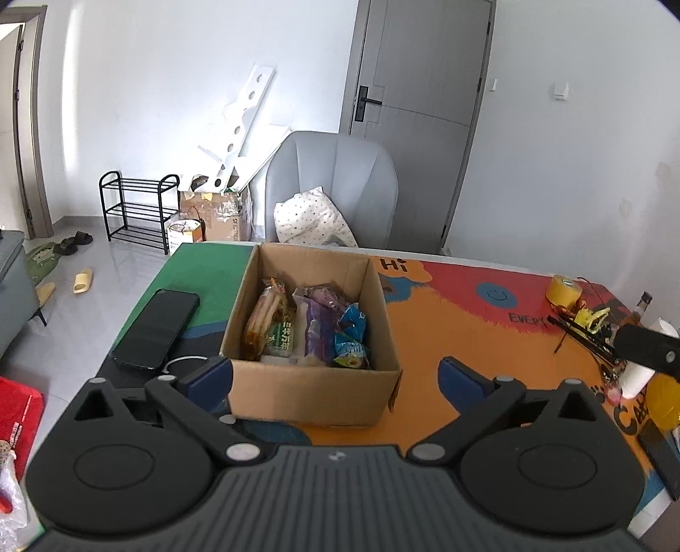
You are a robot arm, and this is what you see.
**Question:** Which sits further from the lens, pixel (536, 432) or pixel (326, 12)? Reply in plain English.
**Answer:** Probably pixel (326, 12).

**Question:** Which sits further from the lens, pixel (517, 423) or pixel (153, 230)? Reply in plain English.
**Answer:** Probably pixel (153, 230).

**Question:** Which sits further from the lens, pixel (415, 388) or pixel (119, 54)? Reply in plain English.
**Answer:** Probably pixel (119, 54).

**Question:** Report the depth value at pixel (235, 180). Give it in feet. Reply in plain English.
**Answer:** About 6.0 ft from the camera.

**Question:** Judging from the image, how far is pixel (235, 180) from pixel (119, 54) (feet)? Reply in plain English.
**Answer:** About 4.5 ft, straight-line.

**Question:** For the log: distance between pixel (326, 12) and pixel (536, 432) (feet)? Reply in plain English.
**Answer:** Approximately 7.0 ft.

